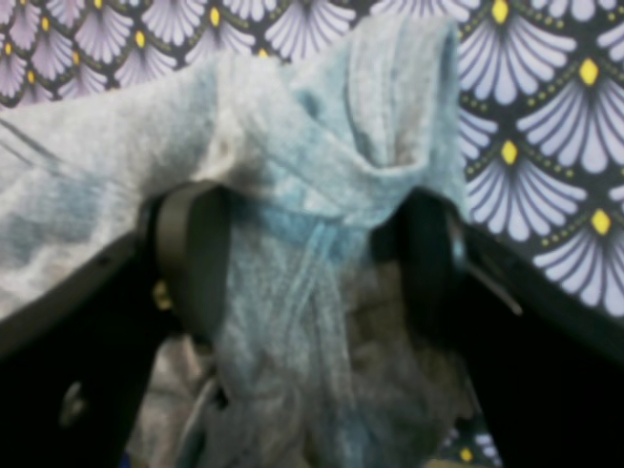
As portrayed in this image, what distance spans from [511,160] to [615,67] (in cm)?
3.1

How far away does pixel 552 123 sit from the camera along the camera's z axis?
0.308ft

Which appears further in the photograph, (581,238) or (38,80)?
(38,80)

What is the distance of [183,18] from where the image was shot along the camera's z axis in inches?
5.09

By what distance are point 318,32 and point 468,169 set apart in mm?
64

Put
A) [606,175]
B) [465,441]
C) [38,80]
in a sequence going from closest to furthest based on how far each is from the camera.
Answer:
[606,175], [465,441], [38,80]

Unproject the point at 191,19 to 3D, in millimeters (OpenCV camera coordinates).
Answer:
(-43, -77, 128)

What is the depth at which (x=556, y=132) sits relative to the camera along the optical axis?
0.09 metres

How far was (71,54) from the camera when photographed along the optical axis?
153mm

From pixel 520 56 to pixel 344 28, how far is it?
0.167ft

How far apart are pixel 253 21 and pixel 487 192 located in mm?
94

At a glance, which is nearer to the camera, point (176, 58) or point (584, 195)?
point (584, 195)

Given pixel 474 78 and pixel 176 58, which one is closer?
pixel 474 78

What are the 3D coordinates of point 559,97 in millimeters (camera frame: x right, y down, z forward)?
(65, -36, 92)

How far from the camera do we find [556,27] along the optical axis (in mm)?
90

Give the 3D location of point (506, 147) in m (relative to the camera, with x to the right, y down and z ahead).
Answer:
(0.054, -0.024, 0.099)

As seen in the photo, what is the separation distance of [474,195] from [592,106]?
0.04 meters

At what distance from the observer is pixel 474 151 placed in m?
0.10

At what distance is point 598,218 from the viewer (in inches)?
3.67

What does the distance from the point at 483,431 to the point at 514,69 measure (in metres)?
0.11

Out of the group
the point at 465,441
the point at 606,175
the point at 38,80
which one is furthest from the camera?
the point at 38,80

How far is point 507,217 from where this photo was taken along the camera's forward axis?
10.2cm

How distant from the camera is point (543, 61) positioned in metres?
0.09
